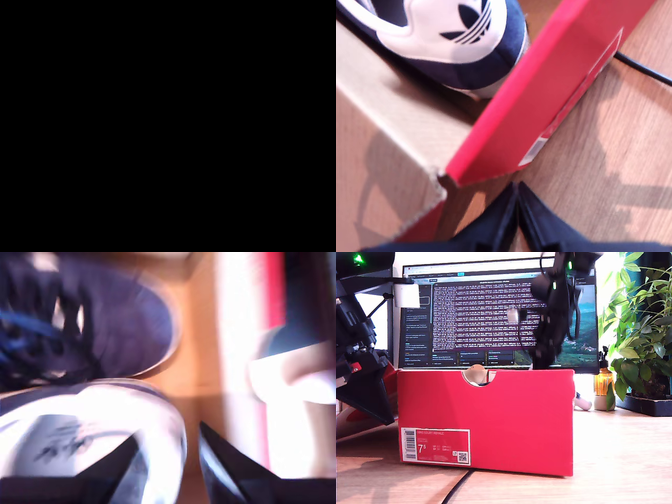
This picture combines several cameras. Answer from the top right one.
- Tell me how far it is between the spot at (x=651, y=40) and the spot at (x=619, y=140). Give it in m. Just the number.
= 0.068
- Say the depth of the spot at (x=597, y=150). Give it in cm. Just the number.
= 17.6
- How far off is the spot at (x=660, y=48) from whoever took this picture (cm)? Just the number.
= 17.1
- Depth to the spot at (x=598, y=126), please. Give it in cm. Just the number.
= 17.7
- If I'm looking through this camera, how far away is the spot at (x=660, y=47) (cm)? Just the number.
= 17.1
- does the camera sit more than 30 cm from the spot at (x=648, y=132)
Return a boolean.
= false
